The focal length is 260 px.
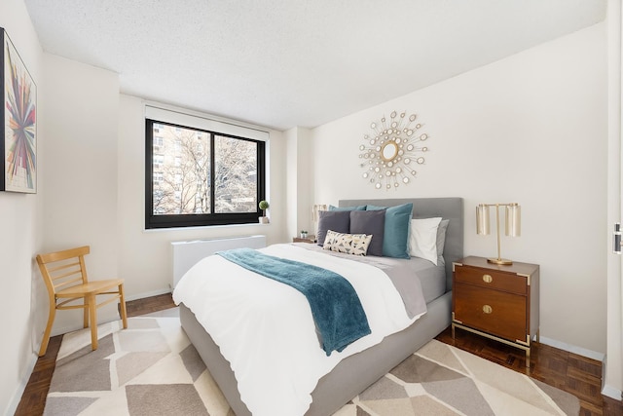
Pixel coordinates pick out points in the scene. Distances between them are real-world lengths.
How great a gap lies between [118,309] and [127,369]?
130 centimetres

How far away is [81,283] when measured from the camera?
101 inches

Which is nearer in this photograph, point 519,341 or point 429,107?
point 519,341

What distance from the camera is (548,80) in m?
2.23

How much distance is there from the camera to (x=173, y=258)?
11.3 feet

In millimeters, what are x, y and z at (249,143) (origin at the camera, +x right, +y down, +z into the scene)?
(-1097, -1141, 4684)

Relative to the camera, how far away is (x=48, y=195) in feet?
7.91

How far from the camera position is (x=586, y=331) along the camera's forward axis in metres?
2.07

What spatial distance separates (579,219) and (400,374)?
186cm

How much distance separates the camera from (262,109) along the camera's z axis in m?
3.74

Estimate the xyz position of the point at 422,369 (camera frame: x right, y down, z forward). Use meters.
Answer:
(0.81, 1.17, 1.91)

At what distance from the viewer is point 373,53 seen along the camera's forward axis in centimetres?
238

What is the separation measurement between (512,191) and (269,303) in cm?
238

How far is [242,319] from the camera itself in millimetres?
1442

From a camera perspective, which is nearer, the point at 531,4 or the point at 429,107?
the point at 531,4

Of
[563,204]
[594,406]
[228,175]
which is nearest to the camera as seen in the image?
[594,406]

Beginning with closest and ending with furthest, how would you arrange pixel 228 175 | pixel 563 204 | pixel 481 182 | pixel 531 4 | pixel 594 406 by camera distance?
pixel 594 406 → pixel 531 4 → pixel 563 204 → pixel 481 182 → pixel 228 175

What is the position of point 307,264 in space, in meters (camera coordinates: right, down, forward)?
(-0.03, 0.44, 2.05)

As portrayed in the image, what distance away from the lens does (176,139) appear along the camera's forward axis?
3861mm

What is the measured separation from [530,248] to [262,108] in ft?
11.3

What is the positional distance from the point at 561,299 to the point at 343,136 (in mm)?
3072

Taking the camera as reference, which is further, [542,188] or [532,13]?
[542,188]

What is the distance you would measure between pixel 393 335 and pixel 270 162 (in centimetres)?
355
